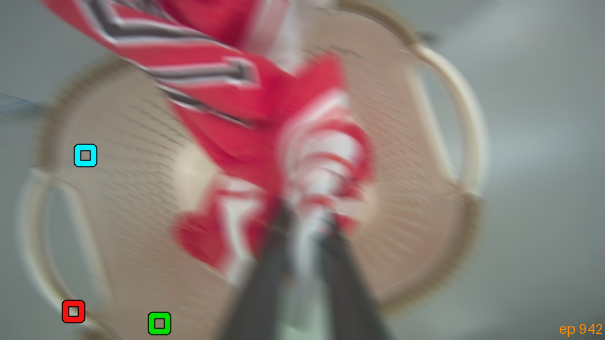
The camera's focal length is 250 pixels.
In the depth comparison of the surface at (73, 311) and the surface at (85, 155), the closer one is the surface at (73, 311).
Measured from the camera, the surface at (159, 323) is 189 millimeters away.
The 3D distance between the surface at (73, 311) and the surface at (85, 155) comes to 114 millimeters.
